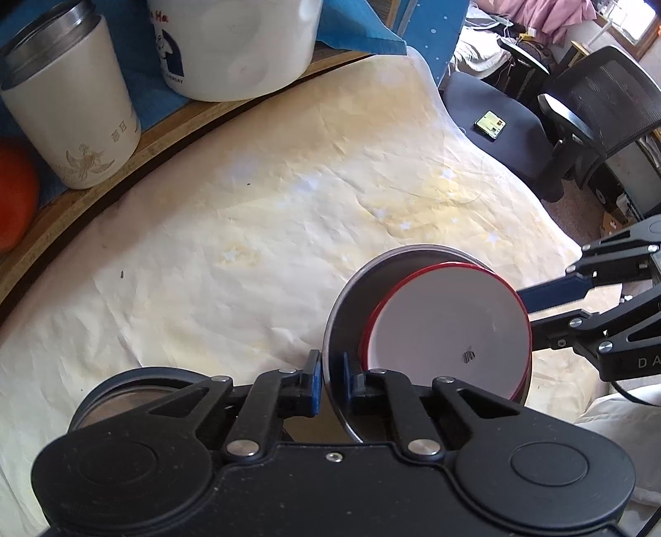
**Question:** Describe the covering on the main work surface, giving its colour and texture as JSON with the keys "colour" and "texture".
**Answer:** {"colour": "cream with faint yellowish patches", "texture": "wrinkled"}

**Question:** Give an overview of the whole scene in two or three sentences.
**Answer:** A black gripper reaches over a table with a pale cover, where a white, red-rimmed dish sits in a round metal bowl and a second robotic gripper comes in from the right. Along a wooden ledge at the upper left are a pale cup with a metallic top, a white container and a rounded orange-red object. An office chair with a small item on its seat stands in the background at the upper right.

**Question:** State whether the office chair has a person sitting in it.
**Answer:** No, nobody is sitting in the chair.

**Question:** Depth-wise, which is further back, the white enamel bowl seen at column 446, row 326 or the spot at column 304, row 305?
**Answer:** spot at column 304, row 305

